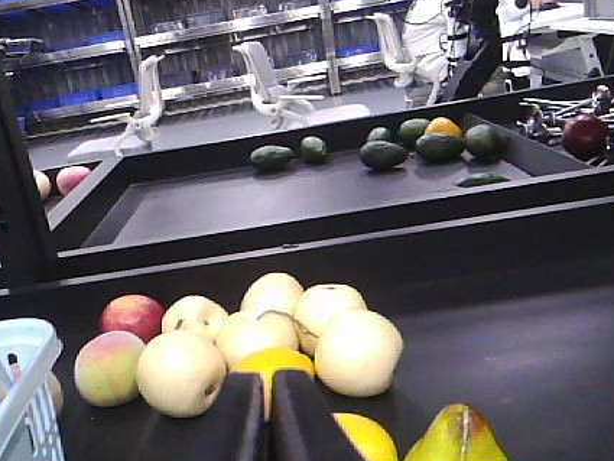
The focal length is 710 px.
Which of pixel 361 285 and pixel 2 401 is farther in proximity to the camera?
pixel 361 285

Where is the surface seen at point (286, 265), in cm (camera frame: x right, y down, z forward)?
(-2.6, 4.4, 89.6)

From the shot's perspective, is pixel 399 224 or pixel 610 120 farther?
pixel 610 120

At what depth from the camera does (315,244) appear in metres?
0.901

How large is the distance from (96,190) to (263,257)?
66.4 centimetres

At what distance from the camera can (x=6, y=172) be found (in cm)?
89.6

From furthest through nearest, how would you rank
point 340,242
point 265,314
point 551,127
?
point 551,127 → point 340,242 → point 265,314

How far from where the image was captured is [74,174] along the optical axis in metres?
1.631

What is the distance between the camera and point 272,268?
89.7 cm

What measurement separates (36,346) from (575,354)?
1.601 feet

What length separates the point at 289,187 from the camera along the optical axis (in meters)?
1.447

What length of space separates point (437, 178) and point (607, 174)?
0.394 m

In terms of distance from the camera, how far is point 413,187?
131.3cm

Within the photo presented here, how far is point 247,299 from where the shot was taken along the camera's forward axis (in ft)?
2.585

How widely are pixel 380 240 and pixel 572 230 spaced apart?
232 millimetres

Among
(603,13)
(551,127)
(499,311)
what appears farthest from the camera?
(603,13)

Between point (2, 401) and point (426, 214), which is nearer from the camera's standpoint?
point (2, 401)

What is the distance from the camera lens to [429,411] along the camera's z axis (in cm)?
63.7

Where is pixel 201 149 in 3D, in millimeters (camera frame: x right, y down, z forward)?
(-254, -193, 1702)

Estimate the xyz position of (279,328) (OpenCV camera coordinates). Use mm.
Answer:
(-28, 98, 709)

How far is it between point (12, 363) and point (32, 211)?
0.410m

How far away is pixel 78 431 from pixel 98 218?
0.759 metres

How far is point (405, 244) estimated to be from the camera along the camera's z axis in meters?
0.895
